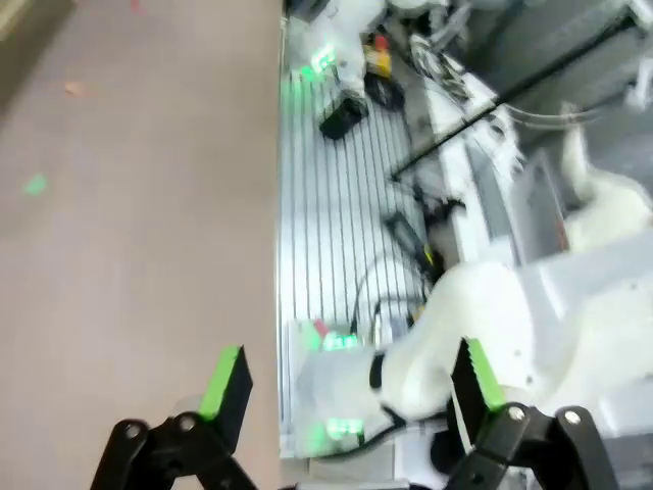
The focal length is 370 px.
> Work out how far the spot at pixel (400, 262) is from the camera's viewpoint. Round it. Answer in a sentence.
From the viewpoint of this photo, the spot at pixel (400, 262) is 34 in away.
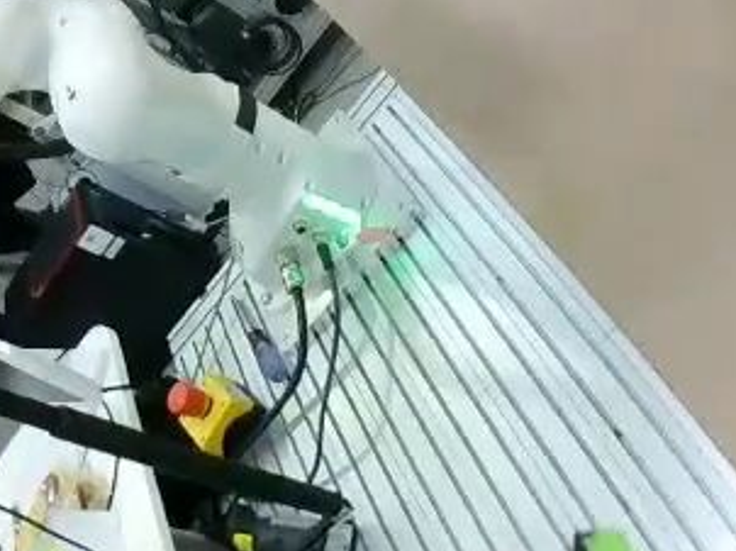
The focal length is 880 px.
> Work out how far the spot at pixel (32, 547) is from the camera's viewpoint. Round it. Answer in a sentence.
From the viewpoint of this photo, the spot at pixel (32, 547) is 40 in away.
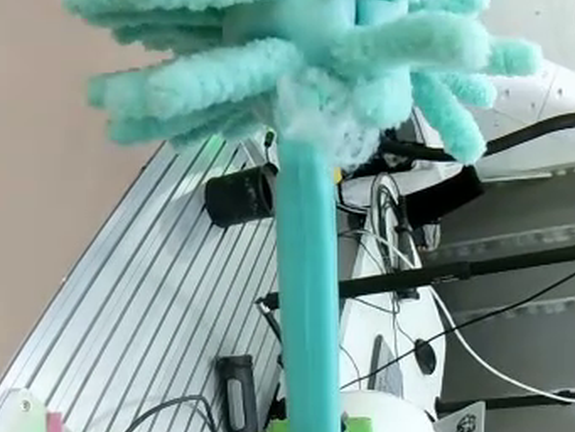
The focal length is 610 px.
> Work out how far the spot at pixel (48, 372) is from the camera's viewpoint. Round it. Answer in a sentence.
From the viewpoint of this photo, the spot at pixel (48, 372) is 23 in away.
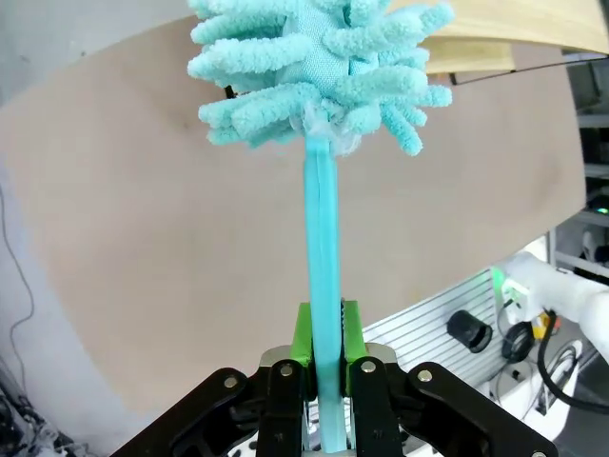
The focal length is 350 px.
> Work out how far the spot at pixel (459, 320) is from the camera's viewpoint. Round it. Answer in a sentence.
From the viewpoint of this photo, the spot at pixel (459, 320) is 33 in away.
